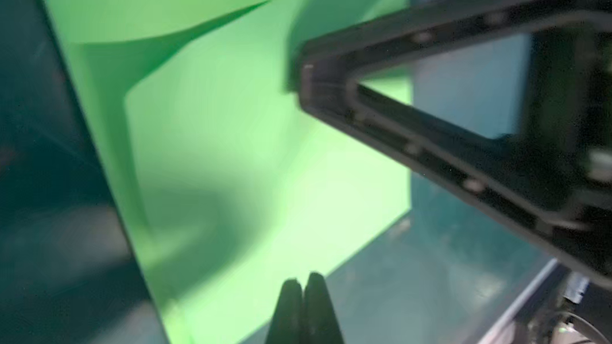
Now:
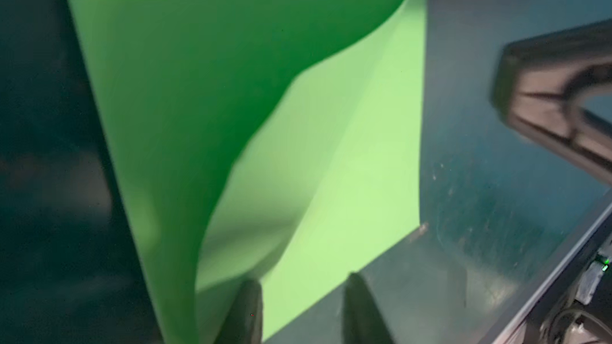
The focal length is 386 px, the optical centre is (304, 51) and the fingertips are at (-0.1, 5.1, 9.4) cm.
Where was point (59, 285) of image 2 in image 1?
[39, 270]
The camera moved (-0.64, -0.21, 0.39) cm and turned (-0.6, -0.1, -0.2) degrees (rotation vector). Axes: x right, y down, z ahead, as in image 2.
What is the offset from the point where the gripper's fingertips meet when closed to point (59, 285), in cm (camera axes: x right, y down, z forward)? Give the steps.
Same point in image 1: (39, 270)
Lens distortion: small
Corrected for the turn = (39, 270) rotated by (0.6, 0.1, 0.2) degrees = (41, 264)
Shift in y = 264 - 285 = -21 px
Pixels from centre = 264 - 51 = 213 px
Depth = (focal length × move down - pixels from centre × move ahead) / shift = (386 × (-0.21) - 213 × 0.39) / (-21) = (-81.06 - 83.07) / (-21) = -164.13 / (-21) = 7.8 cm
Right of the camera ≈ -5.0 cm
Down from the camera ≈ 4.4 cm
From the fingertips = (right, down, depth) - fingertips = (-5.0, 4.4, 7.8) - (-0.1, 5.1, 9.4) = (-4.9, -0.7, -1.6) cm
Is that point where the fingertips would close? maybe
